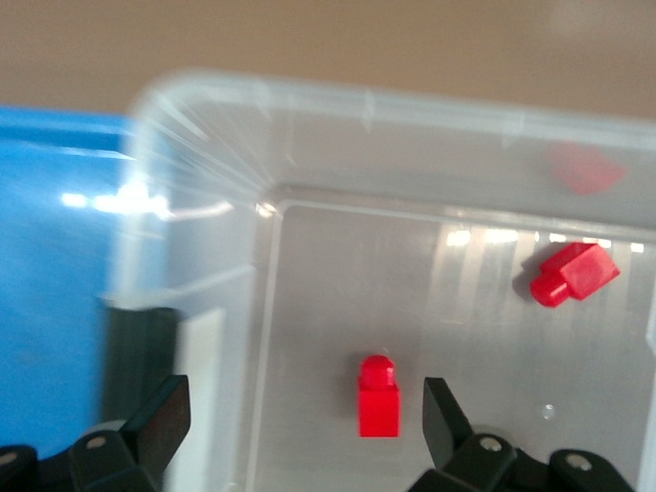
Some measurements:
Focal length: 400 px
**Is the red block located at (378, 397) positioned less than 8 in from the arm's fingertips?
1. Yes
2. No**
1. Yes

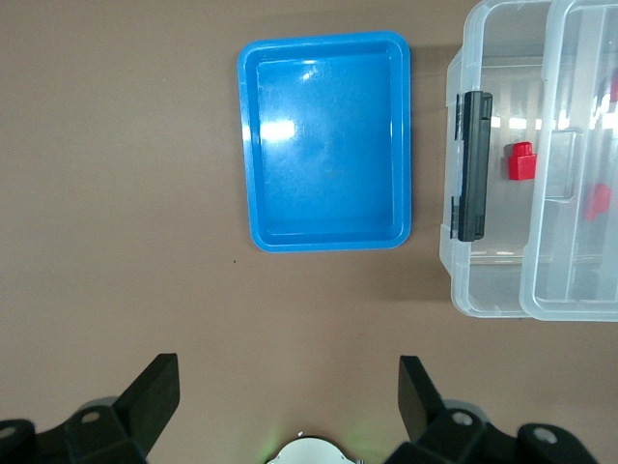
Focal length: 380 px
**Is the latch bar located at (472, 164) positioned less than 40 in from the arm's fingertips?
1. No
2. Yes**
2. Yes

